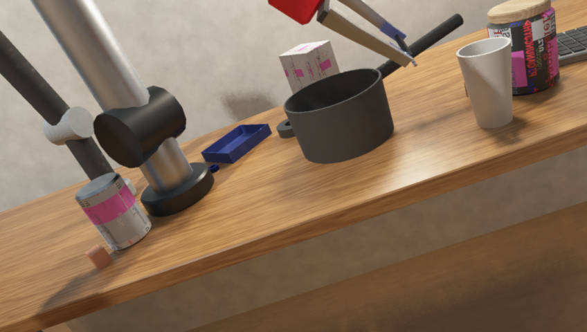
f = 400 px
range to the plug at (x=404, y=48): 42.1cm
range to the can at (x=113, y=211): 61.6cm
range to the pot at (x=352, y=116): 60.0cm
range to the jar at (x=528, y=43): 56.2cm
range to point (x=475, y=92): 54.1cm
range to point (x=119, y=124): 62.0cm
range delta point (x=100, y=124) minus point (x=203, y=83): -46.8cm
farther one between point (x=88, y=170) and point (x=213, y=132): Point (x=213, y=132)
